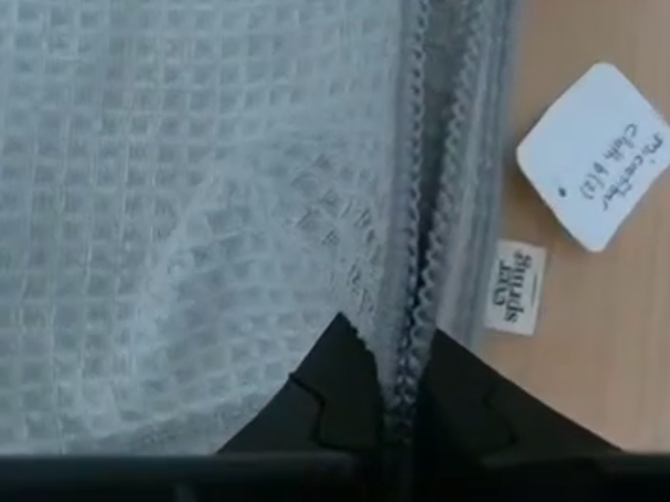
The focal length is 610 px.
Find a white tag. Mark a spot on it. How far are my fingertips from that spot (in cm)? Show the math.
Where the fingertips would meet: pixel (379, 333), depth ≈ 11.0 cm
White tag: pixel (597, 153), depth ≈ 16.1 cm
Forward = object depth − fingertip depth = 16.1 − 11.0 = 5.1 cm
Right of the fingertips ≈ 6.3 cm
Down from the fingertips ≈ -3.9 cm
Total distance = √(forward² + right² + down²) = √(5.1² + 6.3² + (-3.9)²) = 9.0 cm
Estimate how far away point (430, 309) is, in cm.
9.0
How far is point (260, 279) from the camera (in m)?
0.143
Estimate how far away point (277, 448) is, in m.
0.058
